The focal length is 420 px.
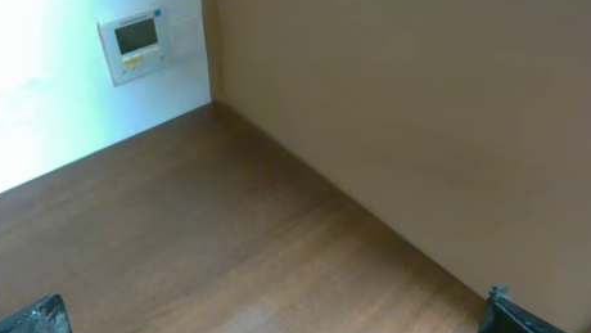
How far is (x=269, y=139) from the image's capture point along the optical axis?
3.000ft

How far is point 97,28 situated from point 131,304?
48.4 centimetres

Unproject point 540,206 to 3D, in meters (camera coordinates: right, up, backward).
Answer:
(0.292, -0.048, -0.512)

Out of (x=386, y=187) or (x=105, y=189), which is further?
(x=105, y=189)

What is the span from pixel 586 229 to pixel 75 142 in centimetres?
84.8

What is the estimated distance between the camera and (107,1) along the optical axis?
0.72 metres

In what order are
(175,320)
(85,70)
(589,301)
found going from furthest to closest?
(85,70), (175,320), (589,301)

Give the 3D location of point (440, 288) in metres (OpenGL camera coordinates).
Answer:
(0.223, -0.189, -0.658)

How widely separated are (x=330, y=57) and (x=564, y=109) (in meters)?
0.34

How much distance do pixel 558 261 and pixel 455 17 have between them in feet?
1.06

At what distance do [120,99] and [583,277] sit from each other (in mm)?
820

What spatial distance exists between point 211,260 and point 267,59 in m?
0.39

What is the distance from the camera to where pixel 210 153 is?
0.87 meters

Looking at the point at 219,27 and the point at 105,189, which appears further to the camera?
the point at 219,27

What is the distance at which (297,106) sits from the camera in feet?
2.61

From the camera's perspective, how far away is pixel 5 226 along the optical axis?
702 millimetres

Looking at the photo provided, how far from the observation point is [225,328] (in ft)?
1.93

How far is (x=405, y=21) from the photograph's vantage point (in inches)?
21.34

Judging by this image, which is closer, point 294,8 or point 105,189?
point 294,8

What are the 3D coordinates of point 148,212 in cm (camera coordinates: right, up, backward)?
(-26.7, -8.4, -74.2)

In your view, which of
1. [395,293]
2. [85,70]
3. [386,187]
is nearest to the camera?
[395,293]

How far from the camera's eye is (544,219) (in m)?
0.52

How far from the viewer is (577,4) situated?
0.40m
